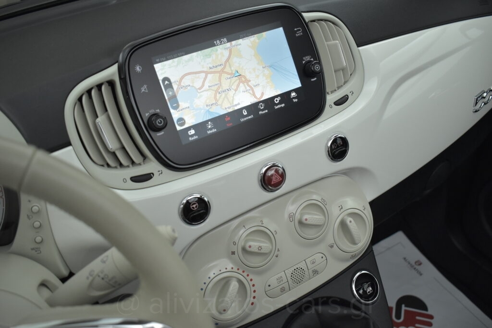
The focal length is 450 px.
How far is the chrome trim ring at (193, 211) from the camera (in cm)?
45.3
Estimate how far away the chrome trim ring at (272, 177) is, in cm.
48.5
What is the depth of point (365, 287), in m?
0.53
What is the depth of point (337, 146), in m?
0.51
